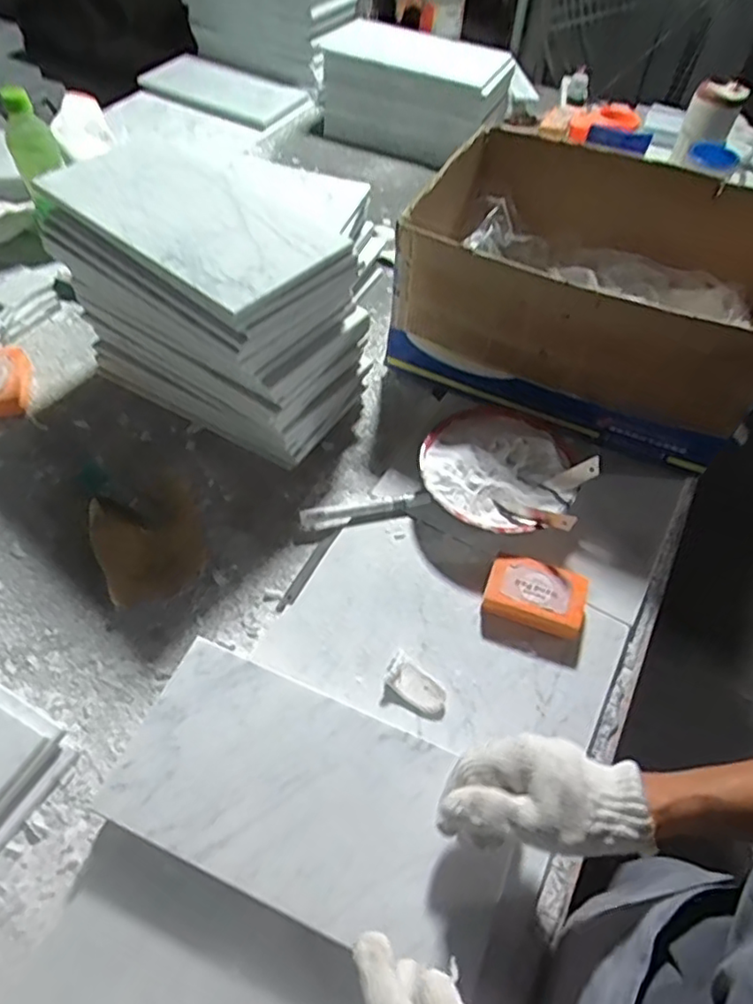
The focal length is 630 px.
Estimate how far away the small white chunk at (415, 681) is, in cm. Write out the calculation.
Edge pixels: (388, 665), (444, 712)
Real span ≈ 6.6 cm
Span in the image = √((444 − 388)² + (712 − 665)²) = 73 px
Distance from the camera = focal length × real span / span in the image = 630 × 6.6 / 73 = 57.0 cm
